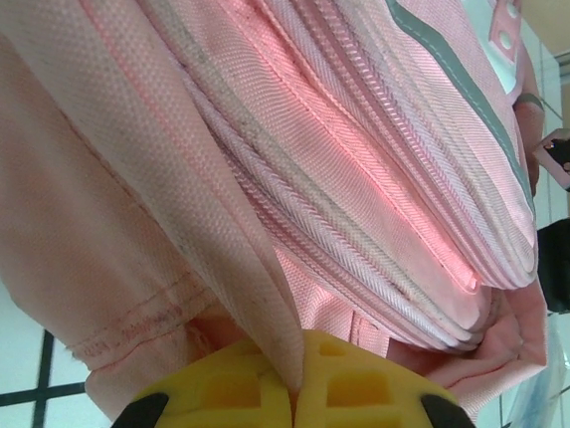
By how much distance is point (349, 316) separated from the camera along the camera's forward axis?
0.371 feet

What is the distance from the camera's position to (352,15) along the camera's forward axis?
0.09 metres

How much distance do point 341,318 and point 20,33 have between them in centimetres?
9.5

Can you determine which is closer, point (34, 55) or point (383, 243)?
point (34, 55)

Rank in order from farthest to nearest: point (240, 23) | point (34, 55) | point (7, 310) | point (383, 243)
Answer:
point (7, 310), point (383, 243), point (240, 23), point (34, 55)

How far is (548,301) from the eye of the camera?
271mm

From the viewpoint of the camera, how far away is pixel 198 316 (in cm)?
8.8

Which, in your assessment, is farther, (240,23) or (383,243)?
(383,243)

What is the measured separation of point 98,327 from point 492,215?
0.403ft

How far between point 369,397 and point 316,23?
0.256 ft

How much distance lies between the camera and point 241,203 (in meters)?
0.07

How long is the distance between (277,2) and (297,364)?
0.245 feet

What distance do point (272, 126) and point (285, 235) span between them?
25mm

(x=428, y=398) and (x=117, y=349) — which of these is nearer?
(x=428, y=398)

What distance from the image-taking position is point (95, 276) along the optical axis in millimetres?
92

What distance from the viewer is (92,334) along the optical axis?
9.4cm

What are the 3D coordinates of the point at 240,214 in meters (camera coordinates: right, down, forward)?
(-0.008, 0.000, 0.067)

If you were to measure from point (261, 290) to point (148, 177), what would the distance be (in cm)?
2.6

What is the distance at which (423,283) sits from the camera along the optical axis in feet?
0.39

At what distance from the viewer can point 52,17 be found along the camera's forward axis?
5.3cm

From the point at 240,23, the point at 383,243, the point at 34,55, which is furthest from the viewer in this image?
the point at 383,243

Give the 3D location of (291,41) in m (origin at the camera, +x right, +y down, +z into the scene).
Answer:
(0.002, -0.039, 0.088)

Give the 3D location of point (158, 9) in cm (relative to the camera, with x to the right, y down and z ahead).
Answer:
(-2.1, -3.4, 6.4)
